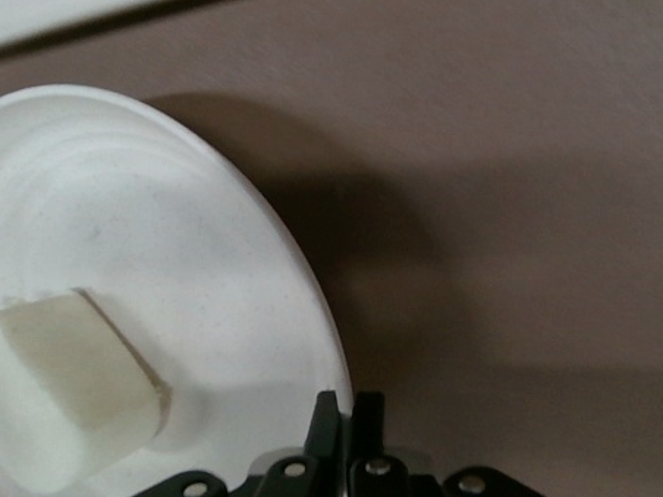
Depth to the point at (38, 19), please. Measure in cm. 20.5cm.
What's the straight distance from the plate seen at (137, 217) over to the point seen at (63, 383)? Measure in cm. 5.5cm.
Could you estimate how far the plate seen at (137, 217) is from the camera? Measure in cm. 19.5cm.
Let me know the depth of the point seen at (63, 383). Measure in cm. 18.1cm.
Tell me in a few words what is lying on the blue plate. the plate is white, with a pale block on it
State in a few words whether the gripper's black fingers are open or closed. closed, or nearly so
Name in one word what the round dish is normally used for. serving
